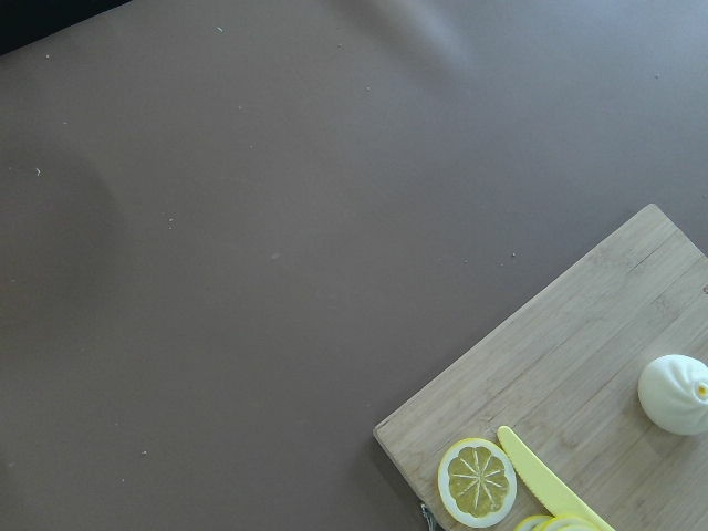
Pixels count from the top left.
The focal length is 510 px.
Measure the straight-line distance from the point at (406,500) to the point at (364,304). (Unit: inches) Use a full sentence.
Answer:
From the point at (406,500) to the point at (364,304) it is 6.0 in.
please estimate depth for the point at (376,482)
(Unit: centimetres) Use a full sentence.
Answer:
In this image, the depth of the point at (376,482) is roughly 37.9 cm.
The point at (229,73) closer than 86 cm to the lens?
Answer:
yes
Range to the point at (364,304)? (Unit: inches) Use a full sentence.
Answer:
The distance from the camera to the point at (364,304) is 16.8 in.
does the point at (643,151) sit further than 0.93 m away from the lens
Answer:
no
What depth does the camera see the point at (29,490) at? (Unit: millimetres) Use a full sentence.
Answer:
The point at (29,490) sits 355 mm from the camera.
